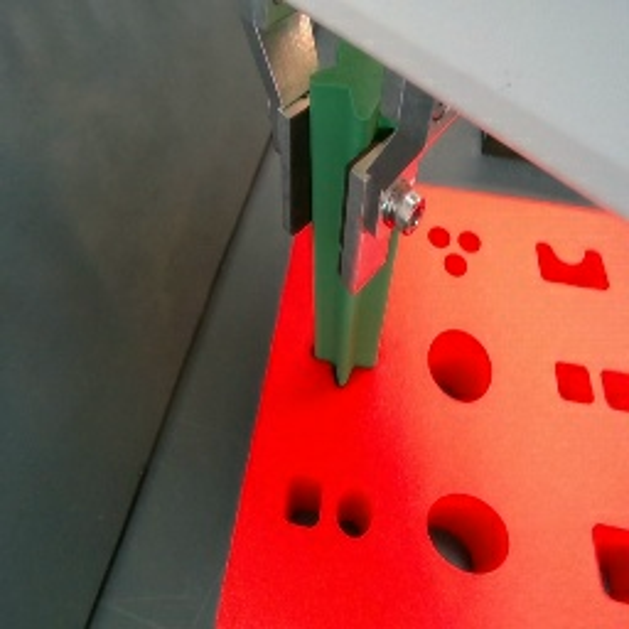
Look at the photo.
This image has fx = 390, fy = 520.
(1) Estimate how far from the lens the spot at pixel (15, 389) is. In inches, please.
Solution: Approximately 7.9 in
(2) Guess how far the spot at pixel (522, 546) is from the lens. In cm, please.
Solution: Approximately 17.7 cm
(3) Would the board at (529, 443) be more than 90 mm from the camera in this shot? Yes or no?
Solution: Yes
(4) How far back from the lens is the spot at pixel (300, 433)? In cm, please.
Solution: Approximately 20.4 cm
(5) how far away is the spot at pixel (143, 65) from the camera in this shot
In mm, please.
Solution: Approximately 294 mm
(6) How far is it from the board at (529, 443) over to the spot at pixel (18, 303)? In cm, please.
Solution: Approximately 28.0 cm
